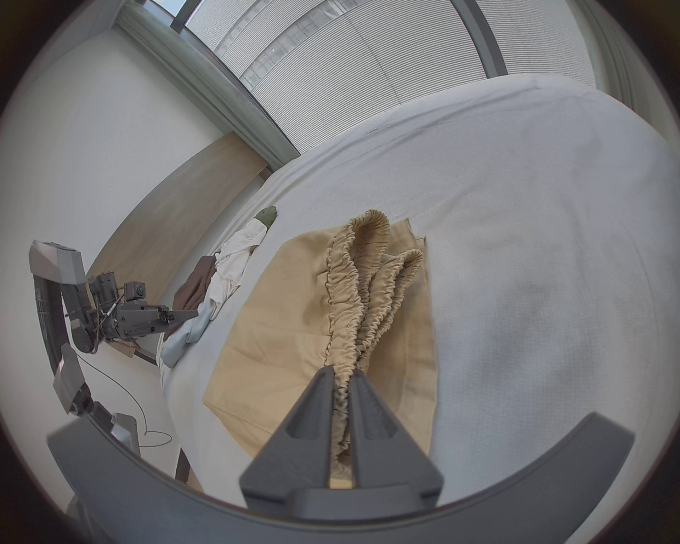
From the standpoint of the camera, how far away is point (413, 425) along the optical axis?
0.10 meters

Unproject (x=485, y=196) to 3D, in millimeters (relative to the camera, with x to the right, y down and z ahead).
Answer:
(158, -82, 157)

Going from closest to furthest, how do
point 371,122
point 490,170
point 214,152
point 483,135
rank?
point 490,170 → point 483,135 → point 371,122 → point 214,152

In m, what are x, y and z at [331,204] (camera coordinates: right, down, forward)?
(-0.015, -0.135, 0.350)

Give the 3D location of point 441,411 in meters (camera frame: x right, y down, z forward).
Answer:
(0.066, 0.089, 0.091)

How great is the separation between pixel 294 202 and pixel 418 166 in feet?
1.11

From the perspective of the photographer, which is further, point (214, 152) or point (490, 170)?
point (214, 152)

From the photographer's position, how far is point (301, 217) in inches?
15.49

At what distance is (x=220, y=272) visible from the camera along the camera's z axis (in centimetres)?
41.4

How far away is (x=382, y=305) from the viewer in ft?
0.35

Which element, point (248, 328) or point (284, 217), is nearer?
point (248, 328)

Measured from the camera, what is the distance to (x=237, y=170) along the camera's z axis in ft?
3.49

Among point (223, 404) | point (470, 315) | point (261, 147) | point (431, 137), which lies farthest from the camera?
point (261, 147)

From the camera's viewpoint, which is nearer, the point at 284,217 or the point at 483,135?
the point at 483,135

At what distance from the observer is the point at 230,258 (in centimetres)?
41.9

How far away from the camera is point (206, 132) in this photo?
0.93 metres

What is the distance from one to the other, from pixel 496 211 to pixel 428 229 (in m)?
0.07

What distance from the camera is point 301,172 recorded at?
698 millimetres

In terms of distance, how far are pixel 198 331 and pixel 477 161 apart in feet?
2.10

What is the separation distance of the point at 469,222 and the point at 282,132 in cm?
150.2

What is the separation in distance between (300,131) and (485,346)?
1498 millimetres

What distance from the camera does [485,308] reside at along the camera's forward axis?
0.11m

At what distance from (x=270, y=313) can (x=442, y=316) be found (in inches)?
6.45
